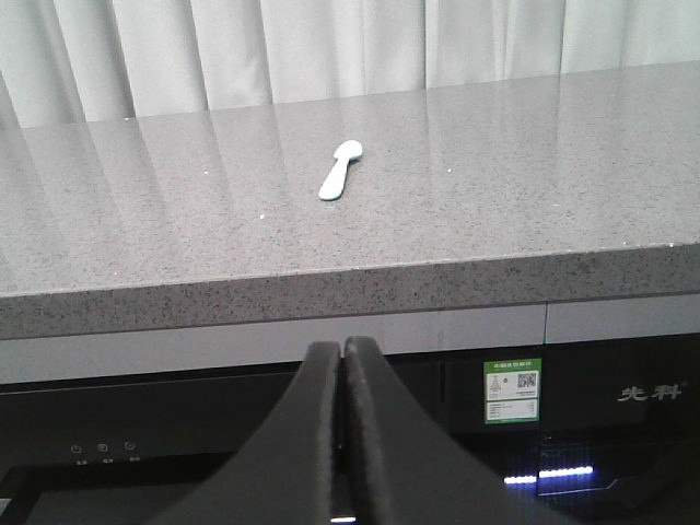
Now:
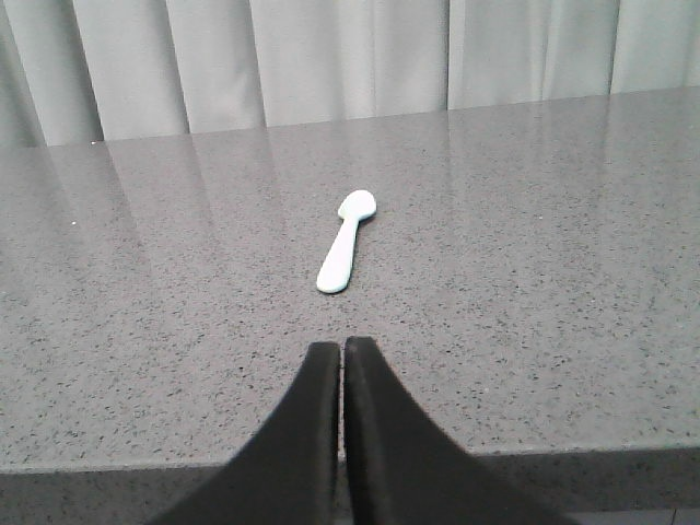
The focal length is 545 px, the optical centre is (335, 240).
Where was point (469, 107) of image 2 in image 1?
[443, 86]
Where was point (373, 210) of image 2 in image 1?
[361, 153]
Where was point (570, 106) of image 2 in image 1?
[525, 84]
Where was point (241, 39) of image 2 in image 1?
[252, 31]
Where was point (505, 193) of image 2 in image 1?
[461, 141]
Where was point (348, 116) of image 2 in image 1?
[342, 95]
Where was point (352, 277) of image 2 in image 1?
[344, 191]
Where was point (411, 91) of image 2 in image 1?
[395, 74]
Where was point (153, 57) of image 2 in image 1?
[179, 46]
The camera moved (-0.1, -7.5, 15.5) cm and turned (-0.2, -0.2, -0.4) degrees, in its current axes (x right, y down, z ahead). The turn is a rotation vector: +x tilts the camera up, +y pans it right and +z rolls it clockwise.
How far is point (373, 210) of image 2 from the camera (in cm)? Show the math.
In image 1: (361, 153)
Lens distortion: small
With the camera's turn undone = (361, 153) rotated by (0.2, 0.2, 0.4) degrees = (364, 151)
Shift in y = 151 - 210 = -59 px
Pixels from centre = 151 - 240 = -89 px
Depth = (focal length · move down - pixels from centre · move ahead) / shift = (545 · (-7.5) - (-89) · 15.5) / (-59) = (-4087.5 - (-1379.5)) / (-59) = -2708 / (-59) = 45.9 cm
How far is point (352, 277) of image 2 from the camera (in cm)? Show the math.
In image 1: (344, 191)
Lens distortion: small
With the camera's turn undone = (344, 191) rotated by (0.2, 0.2, 0.4) degrees = (346, 189)
Shift in y = 189 - 277 = -88 px
Pixels from centre = 189 - 240 = -51 px
Depth = (focal length · move down - pixels from centre · move ahead) / shift = (545 · (-7.5) - (-51) · 15.5) / (-88) = (-4087.5 - (-790.5)) / (-88) = -3297 / (-88) = 37.5 cm
